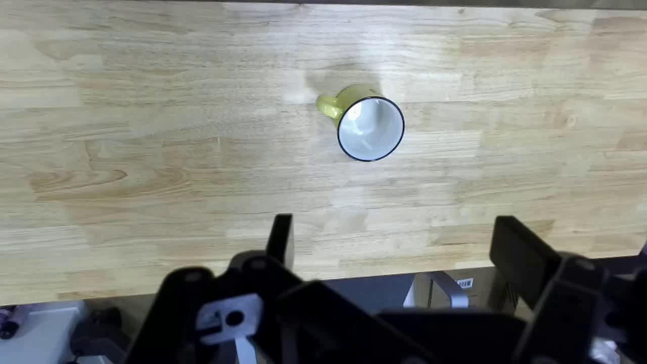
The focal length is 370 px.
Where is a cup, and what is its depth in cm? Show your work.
Position in the image: (367, 117)
Endpoints: (345, 87), (386, 155)
Span in the image = √((386 − 345)² + (155 − 87)²) = 79 px
Real span ≈ 11.6 cm
Depth = focal length × real span ÷ span in the image = 370 × 11.6 ÷ 79 = 54.3 cm
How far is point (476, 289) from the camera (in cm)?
181.7
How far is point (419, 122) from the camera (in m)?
0.614
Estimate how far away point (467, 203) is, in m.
0.718
